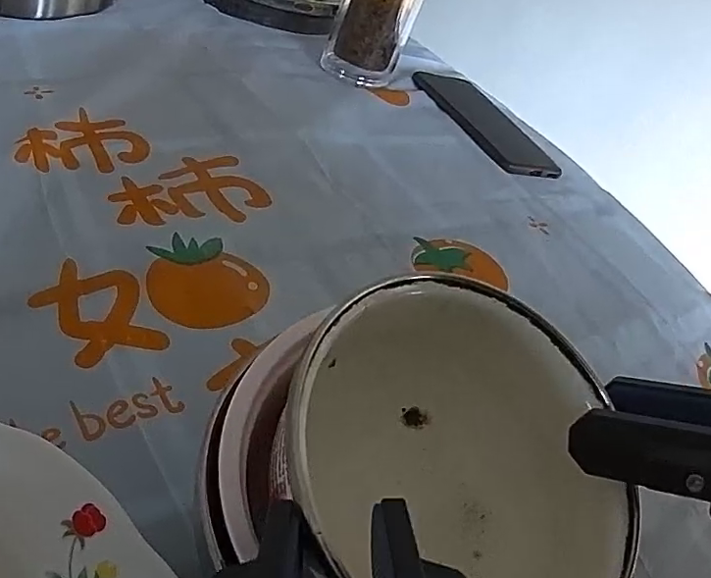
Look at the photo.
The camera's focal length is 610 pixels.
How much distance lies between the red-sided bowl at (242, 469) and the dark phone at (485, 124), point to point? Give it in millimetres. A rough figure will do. 453 mm
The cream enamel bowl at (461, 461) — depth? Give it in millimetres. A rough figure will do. 166 mm
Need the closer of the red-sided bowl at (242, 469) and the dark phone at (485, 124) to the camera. The red-sided bowl
